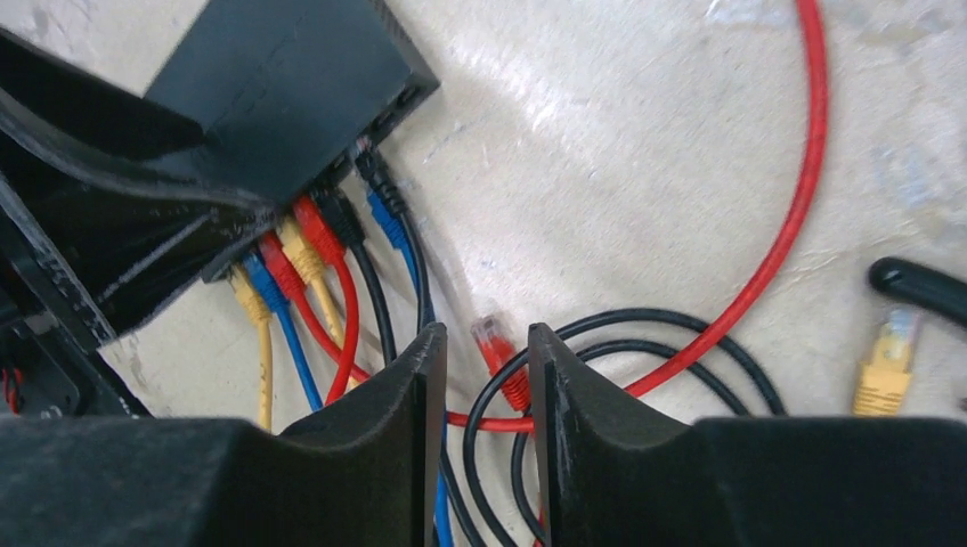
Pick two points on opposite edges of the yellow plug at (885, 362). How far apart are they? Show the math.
Real span ≈ 1.3 cm
Edges: (869, 360), (909, 366)
Span in pixels = √((909 − 869)² + (366 − 360)²) = 40 px
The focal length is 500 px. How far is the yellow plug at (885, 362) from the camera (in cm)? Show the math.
Distance from the camera = focal length × real span ÷ span in pixels = 500 × 1.3 ÷ 40 = 16.2 cm
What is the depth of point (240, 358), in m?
0.289
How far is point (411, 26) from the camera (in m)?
0.219
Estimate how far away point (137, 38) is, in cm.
28.3
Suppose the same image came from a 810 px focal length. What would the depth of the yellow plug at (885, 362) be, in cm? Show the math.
Distance from the camera = focal length × real span ÷ span in pixels = 810 × 1.3 ÷ 40 = 26.3 cm
